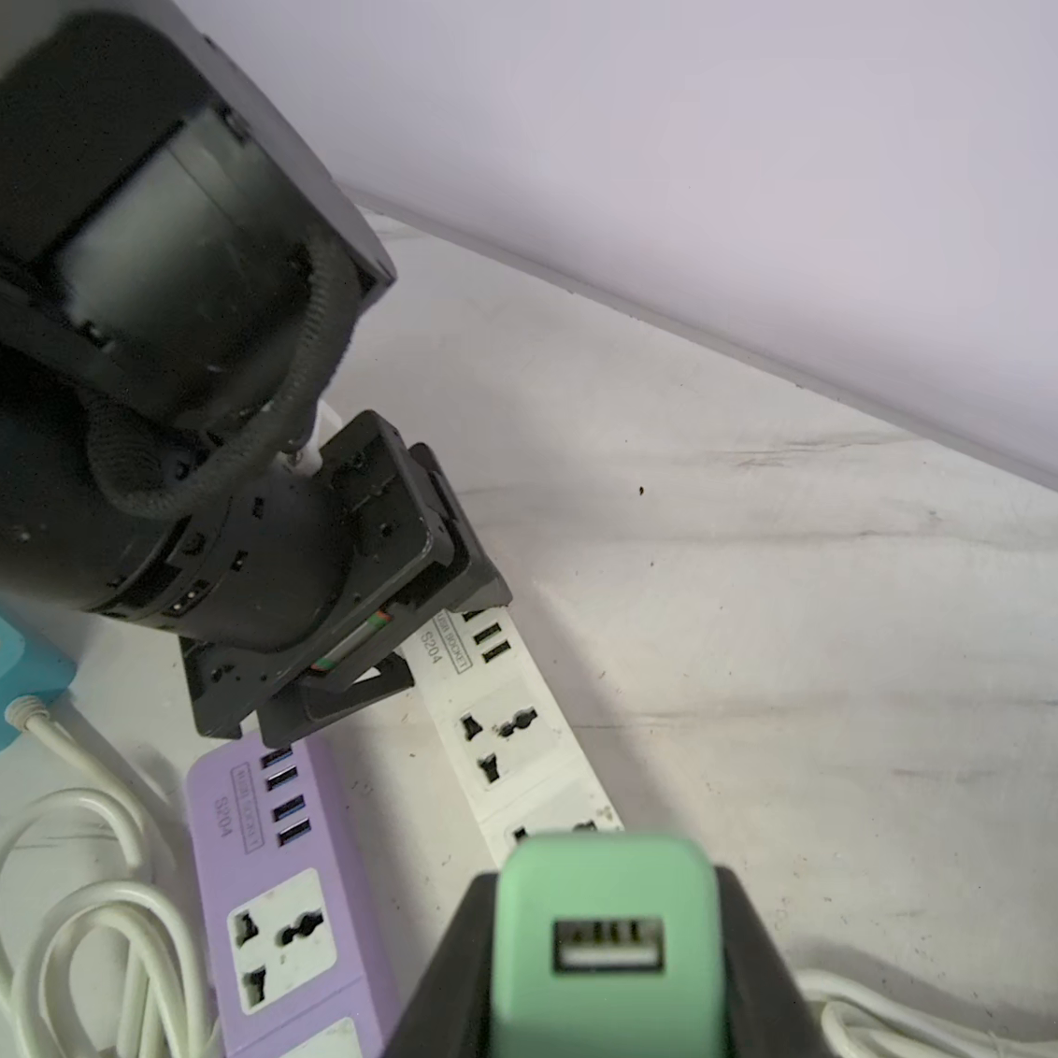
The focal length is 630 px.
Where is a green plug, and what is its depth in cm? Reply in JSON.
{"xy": [607, 928], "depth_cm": 7.6}
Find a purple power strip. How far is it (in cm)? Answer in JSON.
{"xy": [302, 975], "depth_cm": 22.5}
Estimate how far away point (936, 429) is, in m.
0.389
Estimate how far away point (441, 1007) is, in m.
0.072
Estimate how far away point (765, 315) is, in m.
0.413
